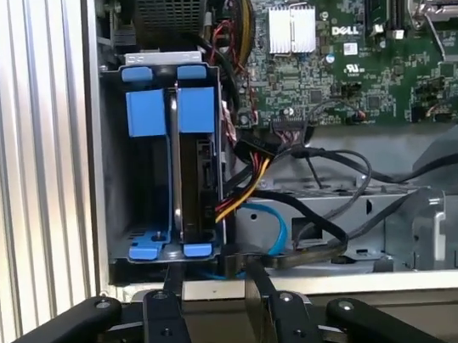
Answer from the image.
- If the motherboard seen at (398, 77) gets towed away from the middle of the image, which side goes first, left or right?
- right
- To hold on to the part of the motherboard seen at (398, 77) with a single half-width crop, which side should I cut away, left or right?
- left
